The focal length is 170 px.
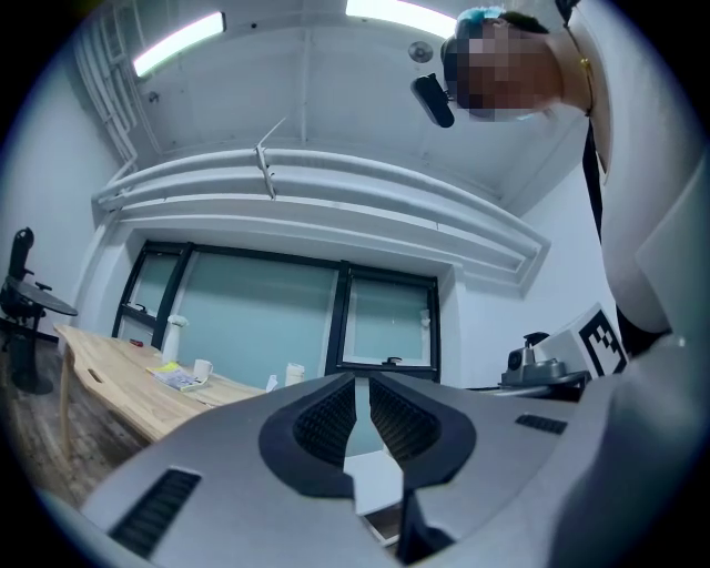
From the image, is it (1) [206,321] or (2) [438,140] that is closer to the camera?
(1) [206,321]

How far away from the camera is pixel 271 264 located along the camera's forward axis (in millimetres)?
1404

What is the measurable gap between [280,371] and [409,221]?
1521 mm

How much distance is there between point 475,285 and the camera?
1307 mm

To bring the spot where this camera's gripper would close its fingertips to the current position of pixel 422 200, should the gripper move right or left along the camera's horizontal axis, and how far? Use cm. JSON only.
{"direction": "right", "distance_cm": 44.2}

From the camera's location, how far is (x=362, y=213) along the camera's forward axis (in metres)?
1.19

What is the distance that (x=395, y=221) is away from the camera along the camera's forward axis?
1223mm

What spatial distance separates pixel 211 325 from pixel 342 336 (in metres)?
1.12

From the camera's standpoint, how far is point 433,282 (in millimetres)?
1484

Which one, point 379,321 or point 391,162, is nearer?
point 379,321

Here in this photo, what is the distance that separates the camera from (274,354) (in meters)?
1.15

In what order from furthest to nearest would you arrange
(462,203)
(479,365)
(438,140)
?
(438,140) → (479,365) → (462,203)

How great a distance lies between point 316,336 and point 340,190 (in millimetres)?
1069

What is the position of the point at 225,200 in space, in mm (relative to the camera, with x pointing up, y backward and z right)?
(699, -1074, -1083)

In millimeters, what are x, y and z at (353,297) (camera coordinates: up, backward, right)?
(-108, -1403, -38)

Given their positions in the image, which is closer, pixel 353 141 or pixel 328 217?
pixel 328 217

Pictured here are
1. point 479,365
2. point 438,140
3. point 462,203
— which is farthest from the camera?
point 438,140

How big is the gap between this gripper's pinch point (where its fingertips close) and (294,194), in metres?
1.23

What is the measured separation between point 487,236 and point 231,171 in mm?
2139

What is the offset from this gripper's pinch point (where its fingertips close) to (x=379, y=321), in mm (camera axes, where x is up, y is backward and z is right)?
(-249, -1261, 177)

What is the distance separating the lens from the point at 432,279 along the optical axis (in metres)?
1.50

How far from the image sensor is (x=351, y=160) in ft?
2.69

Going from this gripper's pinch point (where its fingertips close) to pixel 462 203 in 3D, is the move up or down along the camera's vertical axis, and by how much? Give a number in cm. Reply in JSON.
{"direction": "up", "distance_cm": 60.3}

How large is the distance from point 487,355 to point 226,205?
97.89 inches

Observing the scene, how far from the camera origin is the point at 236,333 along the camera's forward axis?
3.766 ft

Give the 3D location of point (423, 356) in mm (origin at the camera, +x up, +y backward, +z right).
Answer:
(-614, -1315, 560)

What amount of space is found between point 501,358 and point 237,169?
2645 mm
